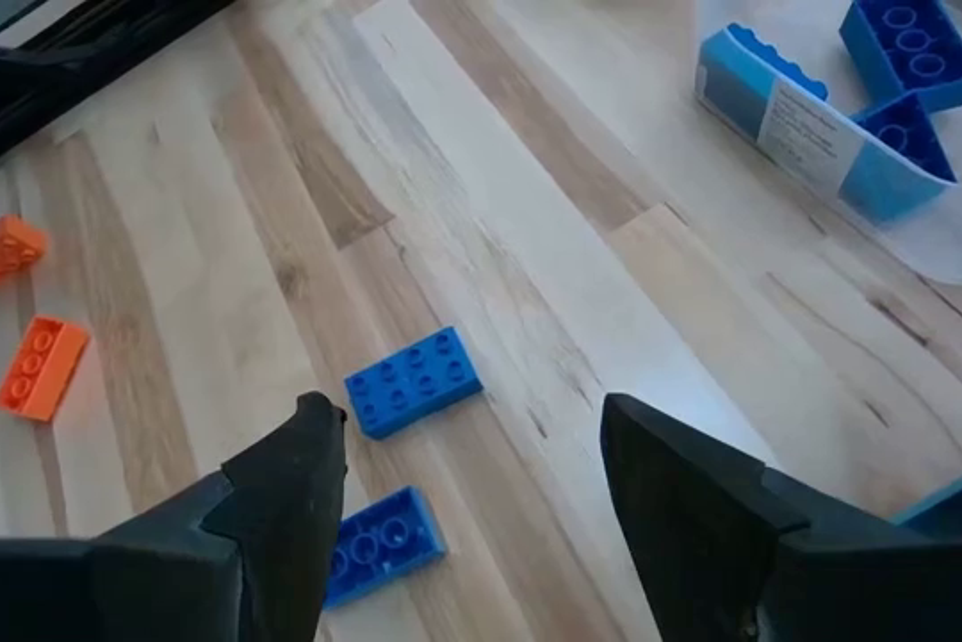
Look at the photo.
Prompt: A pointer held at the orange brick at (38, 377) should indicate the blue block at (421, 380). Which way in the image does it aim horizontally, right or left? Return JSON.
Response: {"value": "right"}

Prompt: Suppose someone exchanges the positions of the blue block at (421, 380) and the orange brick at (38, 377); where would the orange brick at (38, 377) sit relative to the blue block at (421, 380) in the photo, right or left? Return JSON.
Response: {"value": "right"}

